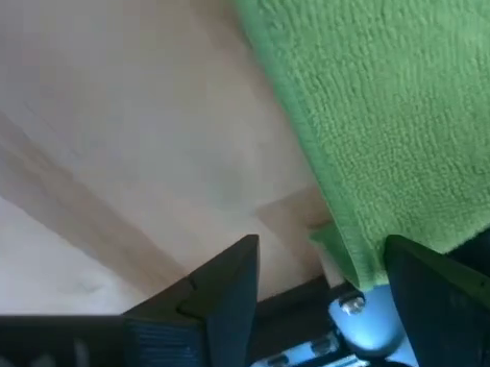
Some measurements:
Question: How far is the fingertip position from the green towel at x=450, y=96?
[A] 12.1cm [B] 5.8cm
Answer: B

